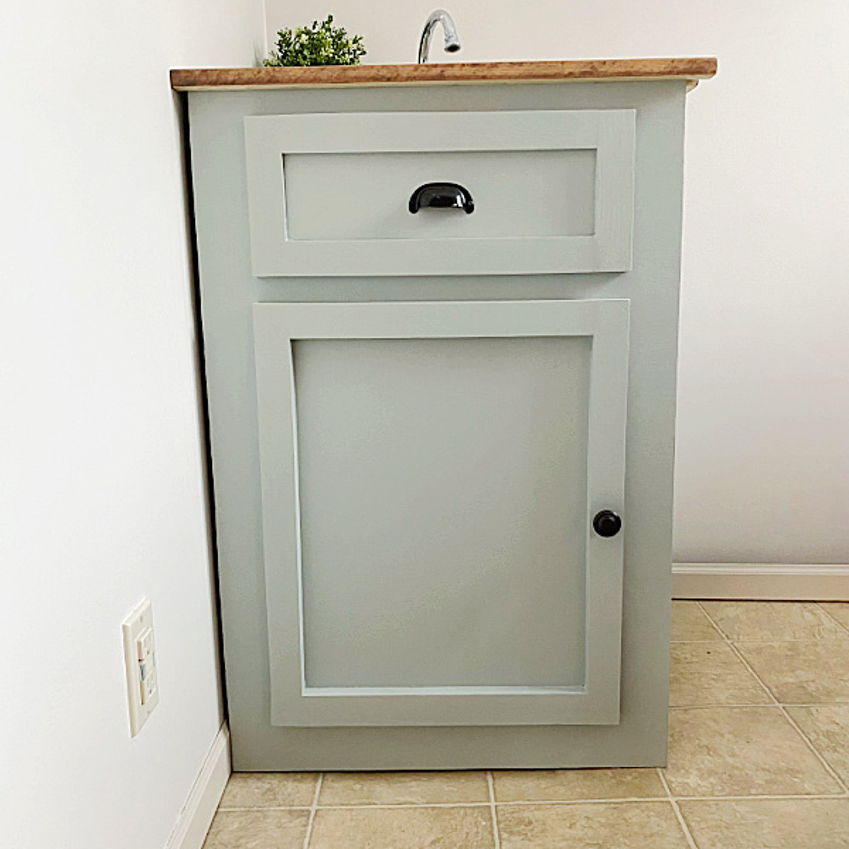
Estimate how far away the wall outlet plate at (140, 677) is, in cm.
98.8
